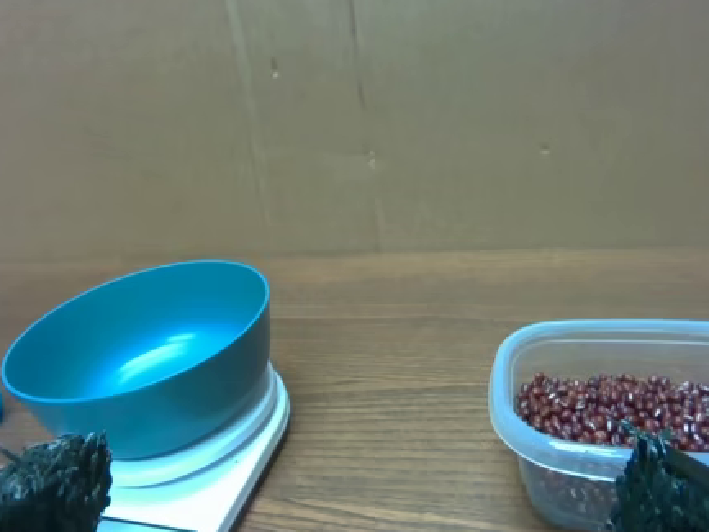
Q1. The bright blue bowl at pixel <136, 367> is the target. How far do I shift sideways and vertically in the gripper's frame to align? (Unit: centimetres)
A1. 18.1 centimetres left, then 16.6 centimetres down.

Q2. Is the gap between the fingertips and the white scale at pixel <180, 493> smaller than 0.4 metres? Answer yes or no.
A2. Yes.

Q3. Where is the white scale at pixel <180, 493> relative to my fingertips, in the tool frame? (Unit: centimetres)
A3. 11.3 centimetres left, then 17.9 centimetres down, then 15.6 centimetres forward.

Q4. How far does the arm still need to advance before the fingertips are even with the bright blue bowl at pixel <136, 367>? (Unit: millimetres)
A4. 264 millimetres.

